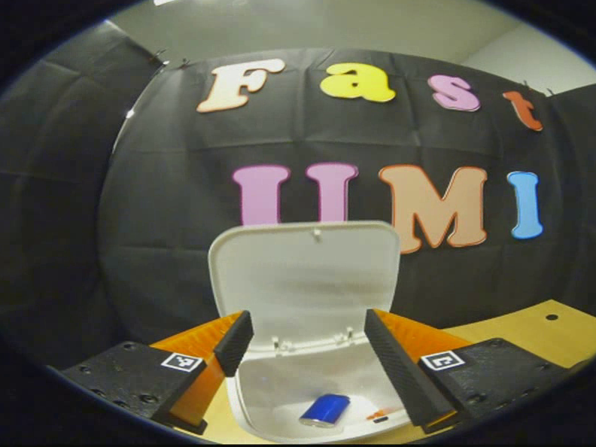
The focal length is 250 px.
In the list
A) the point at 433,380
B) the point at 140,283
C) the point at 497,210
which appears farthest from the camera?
the point at 140,283

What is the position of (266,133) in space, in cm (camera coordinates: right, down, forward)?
(-9.5, -29.2, 63.4)

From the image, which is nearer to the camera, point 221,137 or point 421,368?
point 421,368

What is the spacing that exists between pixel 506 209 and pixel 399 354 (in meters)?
0.75

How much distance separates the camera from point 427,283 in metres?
0.59

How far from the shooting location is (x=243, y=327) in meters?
0.13

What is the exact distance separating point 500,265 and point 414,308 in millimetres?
321

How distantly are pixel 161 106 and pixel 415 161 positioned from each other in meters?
0.89

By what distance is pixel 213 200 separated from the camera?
635 mm

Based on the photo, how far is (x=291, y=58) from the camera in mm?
661

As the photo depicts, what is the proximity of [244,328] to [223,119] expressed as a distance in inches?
27.93

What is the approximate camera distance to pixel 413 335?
99mm

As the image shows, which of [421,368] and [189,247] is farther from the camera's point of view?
[189,247]

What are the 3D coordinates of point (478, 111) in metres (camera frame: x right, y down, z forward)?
(0.599, -0.422, 0.536)

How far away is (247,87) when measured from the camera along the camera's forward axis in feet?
2.16

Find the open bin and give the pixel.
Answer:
(311, 396)

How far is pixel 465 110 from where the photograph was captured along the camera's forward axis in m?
0.55

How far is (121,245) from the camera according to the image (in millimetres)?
629
